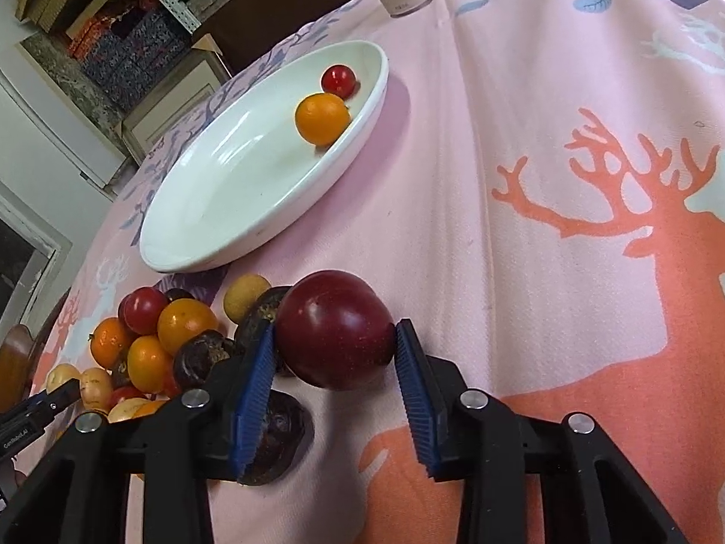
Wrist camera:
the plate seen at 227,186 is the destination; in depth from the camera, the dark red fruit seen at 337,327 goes farther
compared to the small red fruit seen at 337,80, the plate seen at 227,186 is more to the left in this shot.
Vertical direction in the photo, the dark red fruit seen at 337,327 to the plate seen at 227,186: up.
